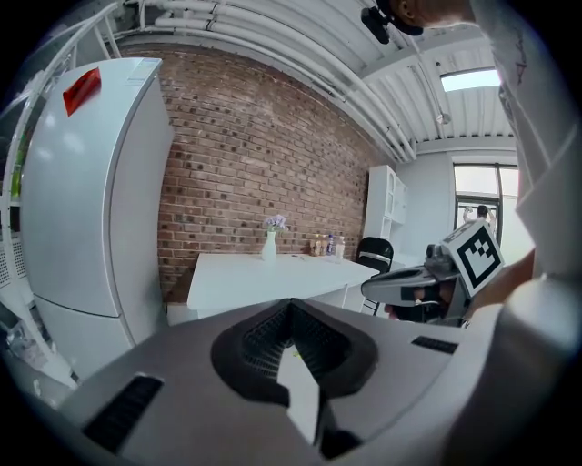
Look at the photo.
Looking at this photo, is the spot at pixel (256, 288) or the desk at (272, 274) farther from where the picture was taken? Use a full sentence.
Of the pair the spot at pixel (256, 288) and the desk at (272, 274), the one farther out is the desk at (272, 274).
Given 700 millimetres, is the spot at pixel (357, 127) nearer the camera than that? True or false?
False.
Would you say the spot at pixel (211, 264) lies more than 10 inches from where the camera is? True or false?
True.
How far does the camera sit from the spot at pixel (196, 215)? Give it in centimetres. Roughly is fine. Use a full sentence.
From where the picture was taken, the spot at pixel (196, 215) is about 81 centimetres away.
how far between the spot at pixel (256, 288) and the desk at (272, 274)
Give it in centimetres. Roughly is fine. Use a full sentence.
The estimated distance from the desk at (272, 274) to the spot at pixel (256, 288) is 18 centimetres.
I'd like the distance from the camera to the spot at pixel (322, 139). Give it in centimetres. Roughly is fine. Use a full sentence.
From the lens, the spot at pixel (322, 139) is about 126 centimetres away.
